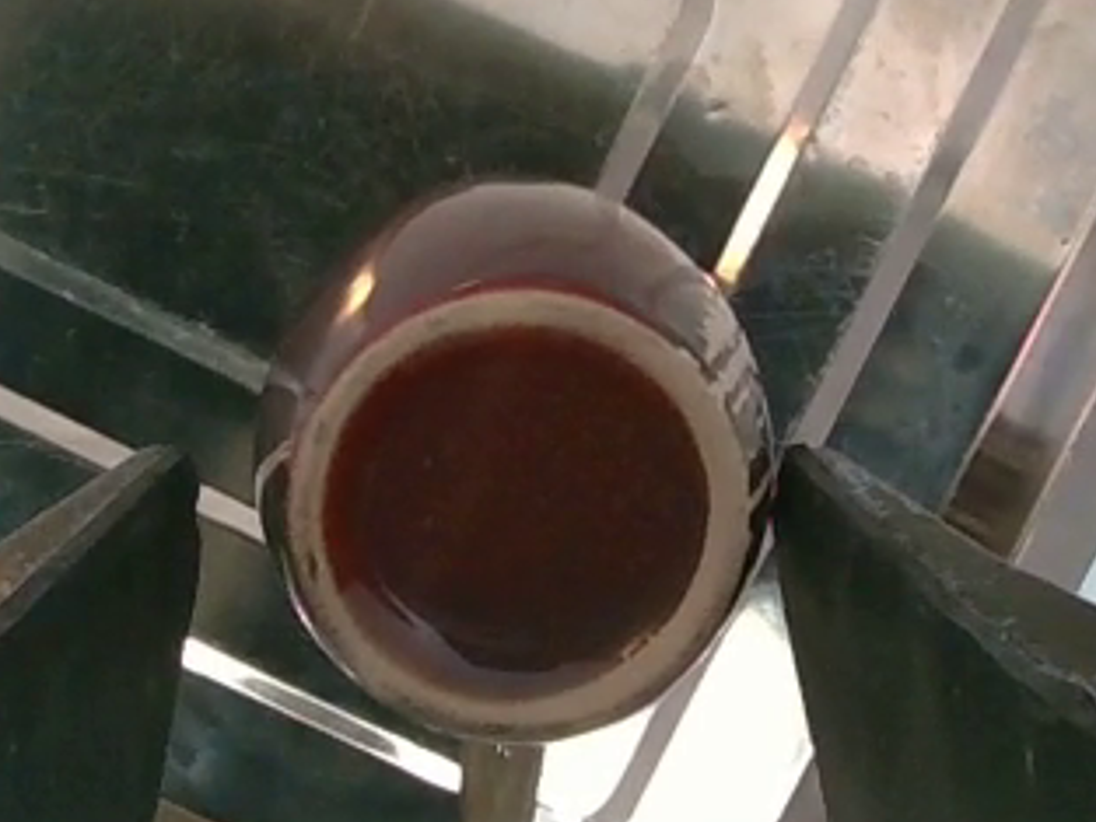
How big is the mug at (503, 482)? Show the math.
True span ≈ 5.1 cm
Edges: (338, 663), (698, 271)
Span in pixels = √((698 - 338)² + (663 - 271)²) = 532 px
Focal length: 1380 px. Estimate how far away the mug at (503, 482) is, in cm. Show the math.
Depth = focal length × true span / span in pixels = 1380 × 5.1 / 532 = 13.2 cm
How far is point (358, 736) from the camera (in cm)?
21.1
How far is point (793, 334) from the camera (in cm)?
20.8
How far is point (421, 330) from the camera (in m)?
0.12
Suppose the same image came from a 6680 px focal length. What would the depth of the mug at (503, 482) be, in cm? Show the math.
Depth = focal length × true span / span in pixels = 6680 × 5.1 / 532 = 64.0 cm
